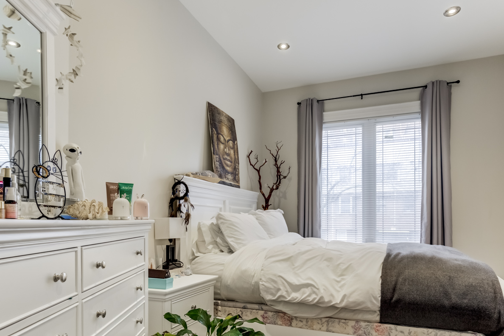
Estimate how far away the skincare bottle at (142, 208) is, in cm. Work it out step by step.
Edges: (142, 194), (142, 219)
Real size ≈ 14.0 cm
Apparent size = 219 - 194 = 25 px
Focal length ≈ 320 px
Depth = focal length * real size / apparent size = 320 * 14.0 / 25 = 179.2 cm
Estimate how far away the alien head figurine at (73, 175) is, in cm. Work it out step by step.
Edges: (70, 143), (79, 200)
Real size ≈ 25.6 cm
Apparent size = sqrt((79 - 70)^2 + (200 - 143)^2) = 58 px
Depth = focal length * real size / apparent size = 320 * 25.6 / 58 = 141.2 cm
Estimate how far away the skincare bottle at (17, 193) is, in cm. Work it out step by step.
Edges: (13, 174), (20, 218)
Real size ≈ 14.2 cm
Apparent size = sqrt((20 - 13)^2 + (218 - 174)^2) = 45 px
Depth = focal length * real size / apparent size = 320 * 14.2 / 45 = 101.0 cm
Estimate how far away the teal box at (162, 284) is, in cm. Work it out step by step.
Edges: (148, 283), (173, 283)
Real size ≈ 13.7 cm
Apparent size = 173 - 148 = 25 px
Depth = focal length * real size / apparent size = 320 * 13.7 / 25 = 175.4 cm
